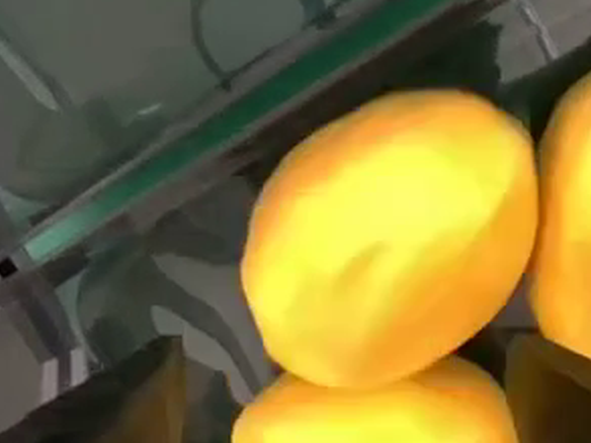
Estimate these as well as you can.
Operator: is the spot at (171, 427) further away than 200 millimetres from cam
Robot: no
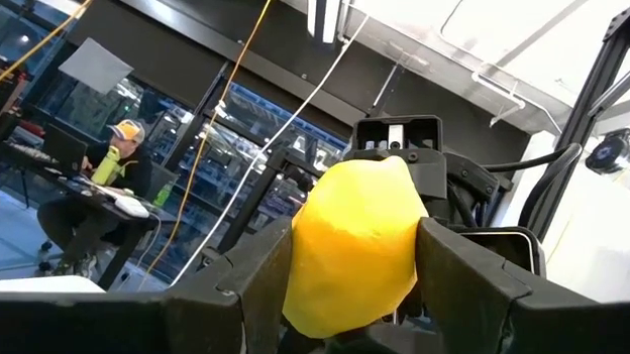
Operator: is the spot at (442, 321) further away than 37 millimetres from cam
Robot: yes
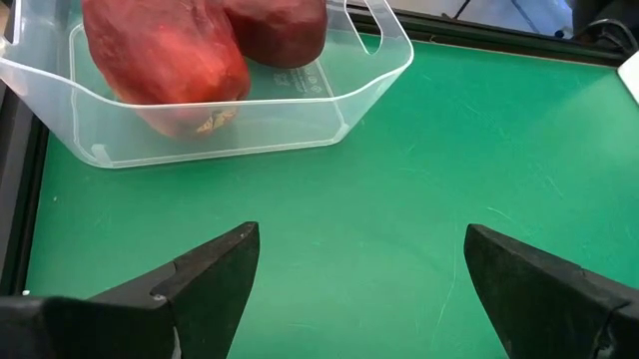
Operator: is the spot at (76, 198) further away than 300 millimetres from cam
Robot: no
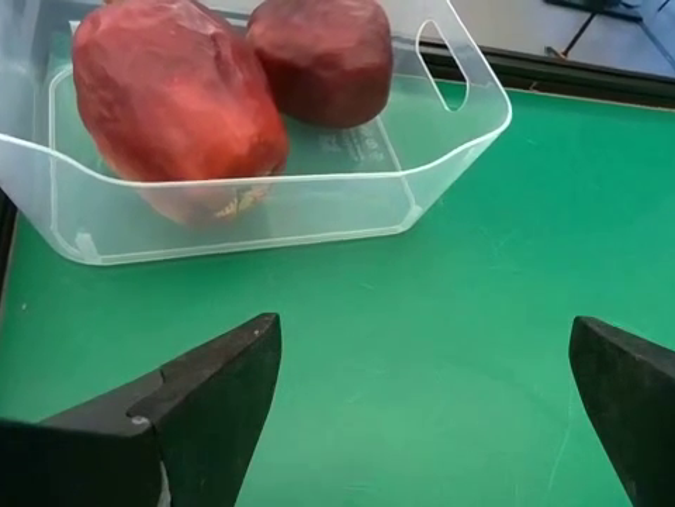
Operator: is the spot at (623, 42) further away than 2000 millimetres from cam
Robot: yes
